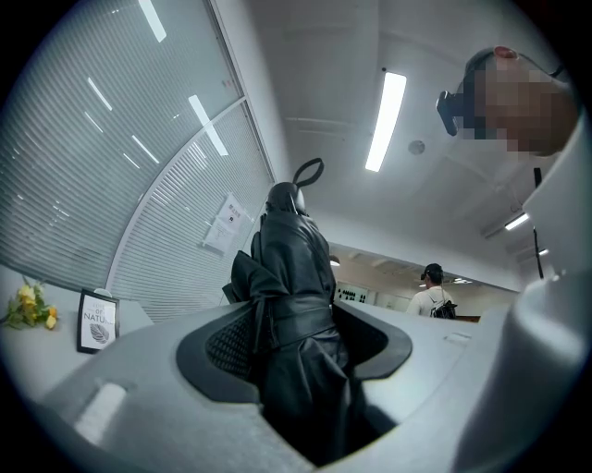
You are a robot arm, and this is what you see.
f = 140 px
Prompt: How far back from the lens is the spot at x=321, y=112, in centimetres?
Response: 170.4

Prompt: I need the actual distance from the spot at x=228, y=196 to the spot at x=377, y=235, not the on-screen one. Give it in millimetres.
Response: 2711

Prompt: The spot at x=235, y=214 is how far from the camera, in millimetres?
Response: 1276

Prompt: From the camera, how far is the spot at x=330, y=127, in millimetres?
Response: 1887

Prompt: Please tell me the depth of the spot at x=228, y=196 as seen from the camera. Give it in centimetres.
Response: 111.7

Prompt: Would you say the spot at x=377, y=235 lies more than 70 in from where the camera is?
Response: Yes.

